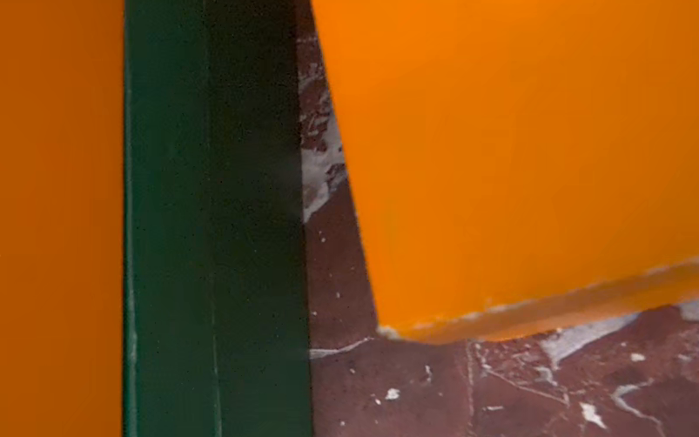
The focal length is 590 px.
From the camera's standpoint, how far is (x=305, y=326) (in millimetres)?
244

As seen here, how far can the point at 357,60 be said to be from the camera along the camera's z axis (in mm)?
129

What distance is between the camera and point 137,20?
161 mm

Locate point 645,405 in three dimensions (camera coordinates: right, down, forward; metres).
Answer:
(0.091, 0.057, 0.206)

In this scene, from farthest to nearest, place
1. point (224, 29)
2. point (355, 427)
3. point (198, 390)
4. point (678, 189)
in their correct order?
point (355, 427) > point (224, 29) > point (198, 390) > point (678, 189)

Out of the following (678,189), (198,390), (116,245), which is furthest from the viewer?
(198,390)

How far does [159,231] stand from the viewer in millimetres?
154

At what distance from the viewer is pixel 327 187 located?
0.258 metres

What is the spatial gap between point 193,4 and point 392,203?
0.362 feet

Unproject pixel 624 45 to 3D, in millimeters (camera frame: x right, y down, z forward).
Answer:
(42, -25, 113)

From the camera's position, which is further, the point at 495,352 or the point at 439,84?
the point at 495,352

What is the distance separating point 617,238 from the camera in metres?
0.107

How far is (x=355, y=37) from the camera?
0.131 m

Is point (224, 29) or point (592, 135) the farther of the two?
point (224, 29)

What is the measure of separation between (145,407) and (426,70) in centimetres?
9.4

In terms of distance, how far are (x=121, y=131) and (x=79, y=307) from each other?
0.046 meters

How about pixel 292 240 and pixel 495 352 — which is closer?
pixel 495 352

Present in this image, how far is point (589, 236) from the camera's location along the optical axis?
10.9 cm

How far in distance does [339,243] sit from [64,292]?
0.470 ft

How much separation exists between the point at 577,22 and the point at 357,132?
0.040m

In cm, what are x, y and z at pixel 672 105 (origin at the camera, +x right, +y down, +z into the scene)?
(4.8, -1.5, 10.9)

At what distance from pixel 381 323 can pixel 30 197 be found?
0.077 metres

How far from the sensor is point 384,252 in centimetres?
12.0
